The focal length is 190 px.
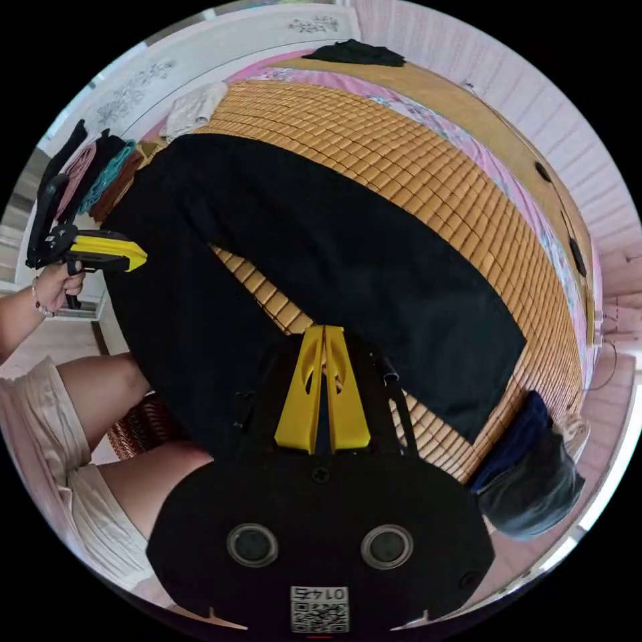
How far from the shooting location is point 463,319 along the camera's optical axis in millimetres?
248

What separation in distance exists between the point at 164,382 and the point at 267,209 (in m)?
0.331

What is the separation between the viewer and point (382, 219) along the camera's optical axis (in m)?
0.254

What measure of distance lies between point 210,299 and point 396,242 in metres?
0.289

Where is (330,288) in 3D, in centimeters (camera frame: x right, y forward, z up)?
(1.1, 24.4, 5.2)

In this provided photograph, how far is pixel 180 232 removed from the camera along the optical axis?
0.245 metres

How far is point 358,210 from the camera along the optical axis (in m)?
0.254

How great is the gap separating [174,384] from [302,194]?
0.369 meters

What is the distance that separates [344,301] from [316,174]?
0.759 feet

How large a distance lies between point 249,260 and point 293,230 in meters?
0.079

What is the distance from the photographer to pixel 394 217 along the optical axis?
255 millimetres

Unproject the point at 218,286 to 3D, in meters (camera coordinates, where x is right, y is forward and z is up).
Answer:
(-0.153, 0.249, 0.061)

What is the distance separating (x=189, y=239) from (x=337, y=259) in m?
0.253

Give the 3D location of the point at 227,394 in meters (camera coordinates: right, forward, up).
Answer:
(-0.138, 0.245, -0.097)

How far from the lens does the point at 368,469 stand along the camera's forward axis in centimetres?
4.5

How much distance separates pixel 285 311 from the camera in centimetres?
25.5

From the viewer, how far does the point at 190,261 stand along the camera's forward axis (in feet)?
0.814

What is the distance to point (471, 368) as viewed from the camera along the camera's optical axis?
9.59 inches
